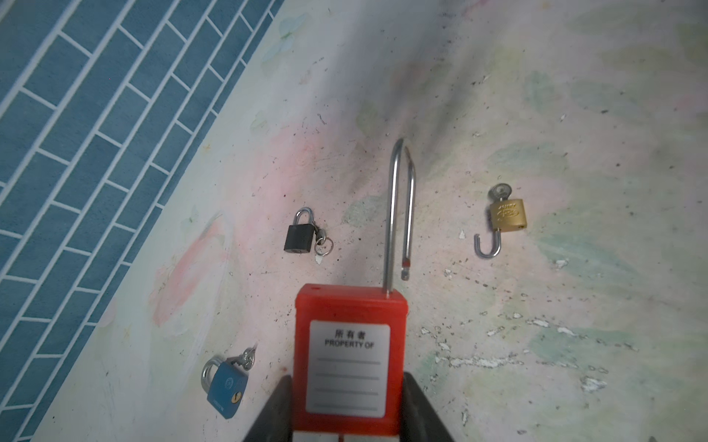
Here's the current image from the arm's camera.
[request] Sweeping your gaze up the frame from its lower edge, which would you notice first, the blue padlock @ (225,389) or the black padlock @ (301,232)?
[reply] the blue padlock
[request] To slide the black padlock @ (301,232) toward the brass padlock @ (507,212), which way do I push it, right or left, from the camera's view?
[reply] right
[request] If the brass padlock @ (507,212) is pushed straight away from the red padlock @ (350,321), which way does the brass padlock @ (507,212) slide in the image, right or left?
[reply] right
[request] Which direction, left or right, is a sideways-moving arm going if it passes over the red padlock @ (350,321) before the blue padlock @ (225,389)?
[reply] left
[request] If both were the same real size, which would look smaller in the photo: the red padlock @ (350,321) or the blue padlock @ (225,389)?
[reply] the blue padlock
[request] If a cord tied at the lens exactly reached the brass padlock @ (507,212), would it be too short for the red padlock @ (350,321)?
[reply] no
